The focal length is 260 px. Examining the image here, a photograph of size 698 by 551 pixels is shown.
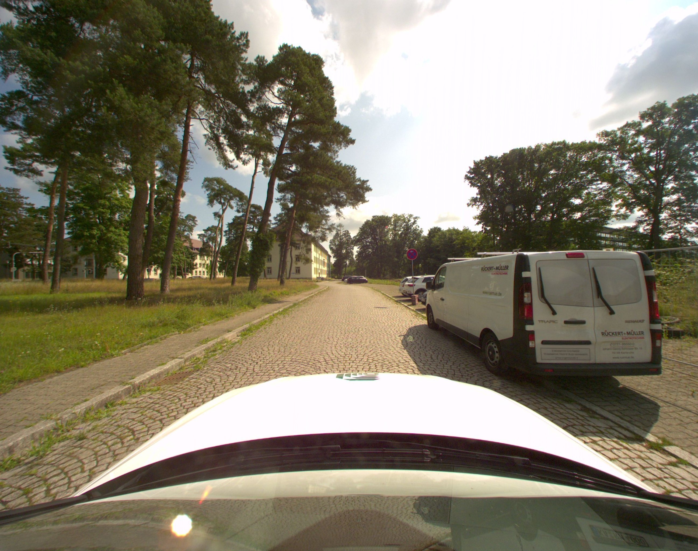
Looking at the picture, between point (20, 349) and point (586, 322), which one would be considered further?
point (20, 349)

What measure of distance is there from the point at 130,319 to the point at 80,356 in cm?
436

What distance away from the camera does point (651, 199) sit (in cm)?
4004

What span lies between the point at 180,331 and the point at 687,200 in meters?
55.4

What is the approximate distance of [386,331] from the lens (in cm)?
708

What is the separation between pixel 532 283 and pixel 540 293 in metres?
0.17

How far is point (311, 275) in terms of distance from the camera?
251 feet

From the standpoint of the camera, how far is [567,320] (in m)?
3.48

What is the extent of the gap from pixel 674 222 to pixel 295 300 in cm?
5553

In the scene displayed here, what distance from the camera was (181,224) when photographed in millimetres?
67398

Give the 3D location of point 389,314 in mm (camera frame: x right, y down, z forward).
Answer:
(1422, 1607, 10475)

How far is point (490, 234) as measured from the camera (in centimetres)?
6636

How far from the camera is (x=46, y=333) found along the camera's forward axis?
590cm

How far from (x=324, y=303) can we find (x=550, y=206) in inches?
2138

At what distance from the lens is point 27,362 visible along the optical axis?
427cm

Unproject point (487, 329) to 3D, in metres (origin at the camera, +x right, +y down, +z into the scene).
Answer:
(2.23, 0.92, 4.36)

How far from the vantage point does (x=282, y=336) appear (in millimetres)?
6836

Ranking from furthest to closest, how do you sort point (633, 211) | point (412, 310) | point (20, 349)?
point (633, 211)
point (412, 310)
point (20, 349)

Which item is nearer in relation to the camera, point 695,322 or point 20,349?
point 20,349

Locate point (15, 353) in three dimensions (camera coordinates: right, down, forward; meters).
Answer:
(-6.21, 1.44, 4.79)

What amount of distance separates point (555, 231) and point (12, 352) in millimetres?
68088

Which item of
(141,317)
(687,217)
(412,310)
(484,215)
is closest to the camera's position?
(141,317)

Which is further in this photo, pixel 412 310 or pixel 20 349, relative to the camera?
pixel 412 310
